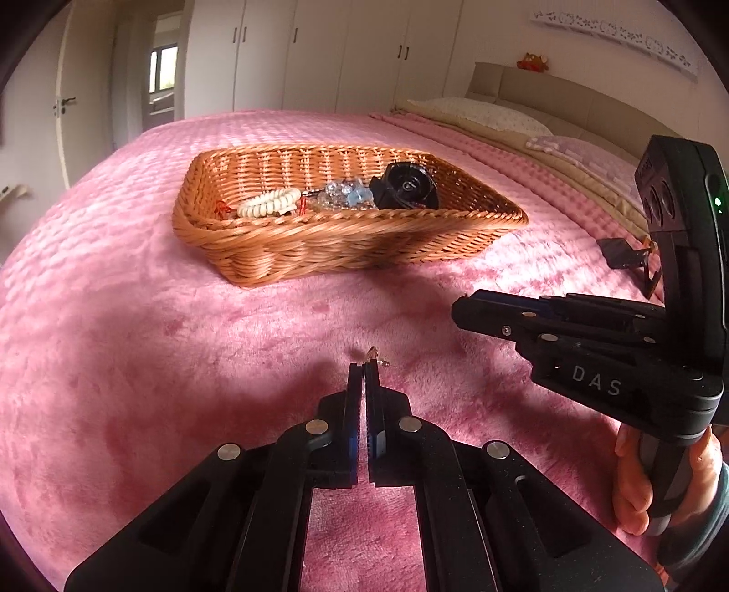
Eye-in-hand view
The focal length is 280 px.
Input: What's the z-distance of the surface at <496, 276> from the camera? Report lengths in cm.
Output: Approximately 24.7 centimetres.
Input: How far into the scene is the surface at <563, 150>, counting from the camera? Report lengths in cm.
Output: Close to 67.2 centimetres.
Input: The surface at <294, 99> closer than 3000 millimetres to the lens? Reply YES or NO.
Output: YES.
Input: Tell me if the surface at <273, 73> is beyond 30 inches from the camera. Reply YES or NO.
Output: YES.
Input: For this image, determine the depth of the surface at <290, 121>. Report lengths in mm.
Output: It's about 782 millimetres away.
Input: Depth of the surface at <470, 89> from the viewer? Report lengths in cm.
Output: Roughly 145.1 centimetres.
